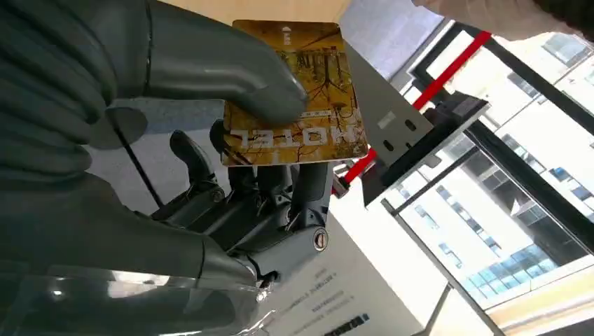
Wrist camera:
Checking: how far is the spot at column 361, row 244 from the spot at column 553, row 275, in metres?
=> 2.221 m
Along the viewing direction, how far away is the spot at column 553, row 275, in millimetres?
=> 2923 mm
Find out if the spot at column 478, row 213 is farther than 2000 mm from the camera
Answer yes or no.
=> yes
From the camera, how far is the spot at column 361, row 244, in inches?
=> 85.7 in
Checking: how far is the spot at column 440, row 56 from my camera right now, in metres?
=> 2.666 m
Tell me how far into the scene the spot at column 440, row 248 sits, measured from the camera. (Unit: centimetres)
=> 340.1 cm
